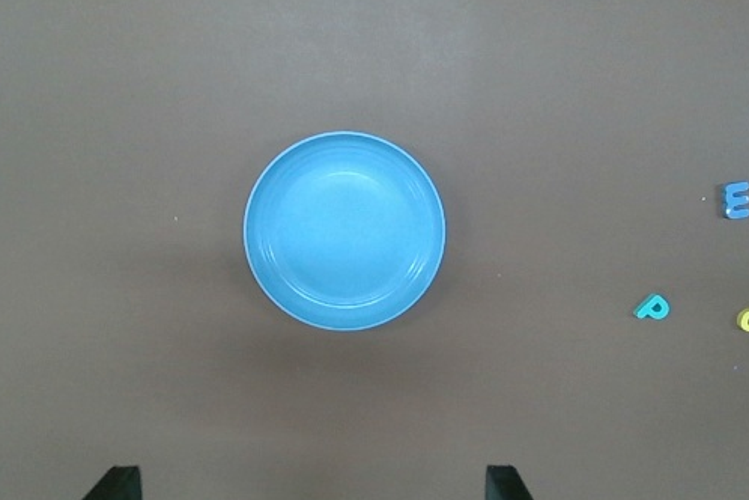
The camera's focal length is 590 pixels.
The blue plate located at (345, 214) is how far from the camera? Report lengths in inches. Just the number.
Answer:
23.0
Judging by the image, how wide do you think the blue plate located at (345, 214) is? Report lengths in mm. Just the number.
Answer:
195
